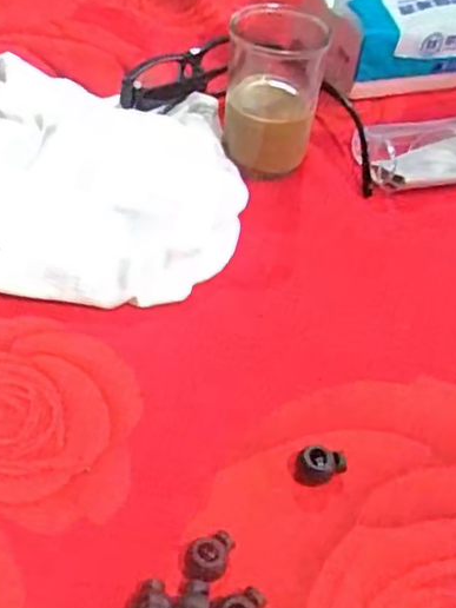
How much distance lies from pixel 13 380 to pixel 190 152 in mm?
149

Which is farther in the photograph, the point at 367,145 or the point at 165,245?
the point at 367,145

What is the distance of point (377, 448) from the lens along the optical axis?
0.302 metres

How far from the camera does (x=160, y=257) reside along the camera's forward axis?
343mm

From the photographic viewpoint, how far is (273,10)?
0.397 m

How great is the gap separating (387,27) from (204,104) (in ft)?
0.394

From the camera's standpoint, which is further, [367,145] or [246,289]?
[367,145]

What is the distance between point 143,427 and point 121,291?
7.1cm

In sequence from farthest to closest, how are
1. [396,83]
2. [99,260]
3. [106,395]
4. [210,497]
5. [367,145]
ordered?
[396,83] → [367,145] → [99,260] → [106,395] → [210,497]

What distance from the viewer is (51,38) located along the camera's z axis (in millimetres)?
513

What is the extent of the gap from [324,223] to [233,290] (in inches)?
2.81

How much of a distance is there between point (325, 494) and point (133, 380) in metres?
0.096

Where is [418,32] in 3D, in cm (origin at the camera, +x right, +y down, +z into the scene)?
(11.6, -16.5, 45.6)

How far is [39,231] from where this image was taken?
34.6 centimetres

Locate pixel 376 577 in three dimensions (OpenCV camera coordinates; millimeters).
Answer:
(54, 101, 261)

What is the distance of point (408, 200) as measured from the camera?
0.412 metres

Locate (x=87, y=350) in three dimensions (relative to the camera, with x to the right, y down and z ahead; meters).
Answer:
(-0.064, 0.021, 0.324)

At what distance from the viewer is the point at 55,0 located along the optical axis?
551mm

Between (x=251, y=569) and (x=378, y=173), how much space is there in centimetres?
24.8

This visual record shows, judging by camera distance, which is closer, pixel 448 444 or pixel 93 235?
pixel 448 444

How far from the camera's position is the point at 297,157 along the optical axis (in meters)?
0.407

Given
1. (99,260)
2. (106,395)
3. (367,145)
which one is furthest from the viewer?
(367,145)

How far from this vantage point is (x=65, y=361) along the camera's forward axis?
0.320 meters
